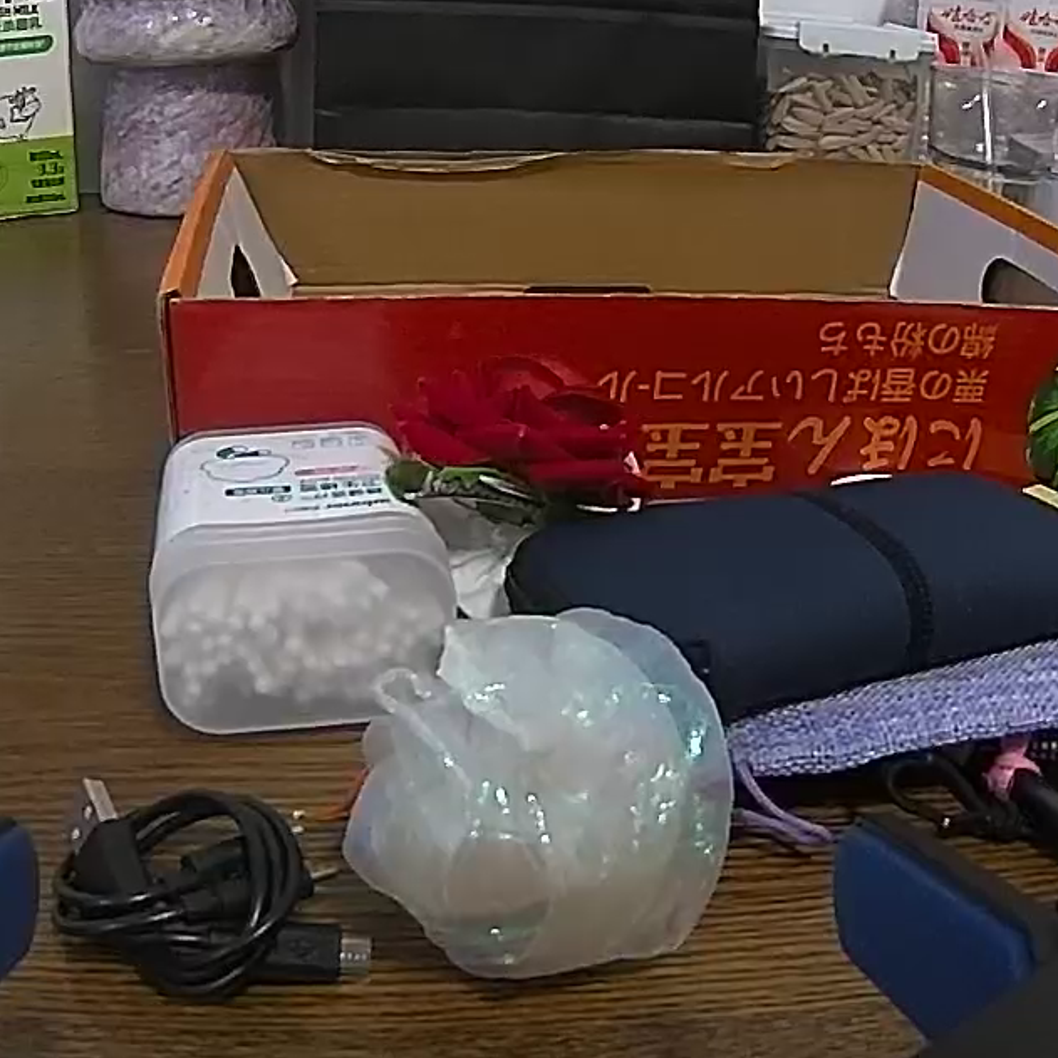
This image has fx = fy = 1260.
The red fabric rose length?
Around 50 mm.
Please estimate how far the shallow red cardboard box at pixel (x=788, y=321) lies from the red fabric rose at pixel (x=529, y=420).
Around 100 mm.
The shallow red cardboard box is how far from the camera?
Around 335 mm.
